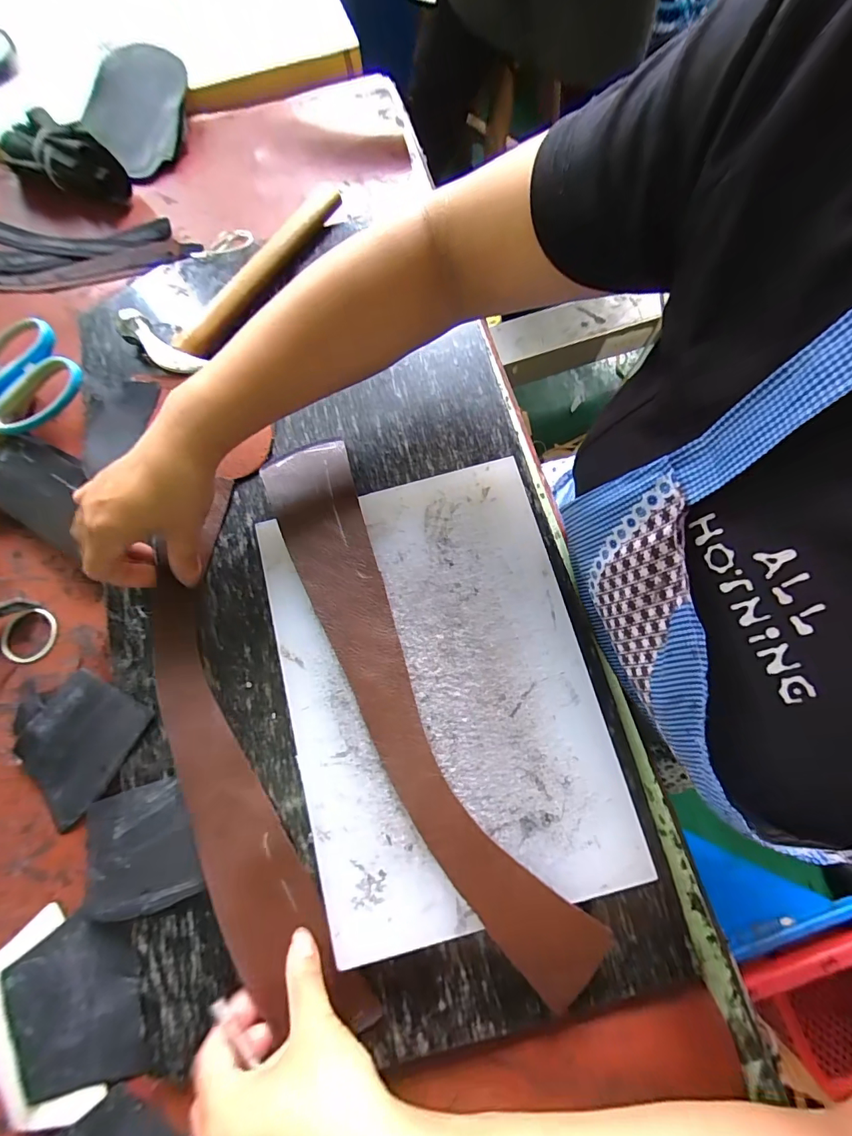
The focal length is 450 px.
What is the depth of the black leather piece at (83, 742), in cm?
33.6
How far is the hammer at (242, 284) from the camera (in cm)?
42.5
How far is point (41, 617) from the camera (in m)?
0.365
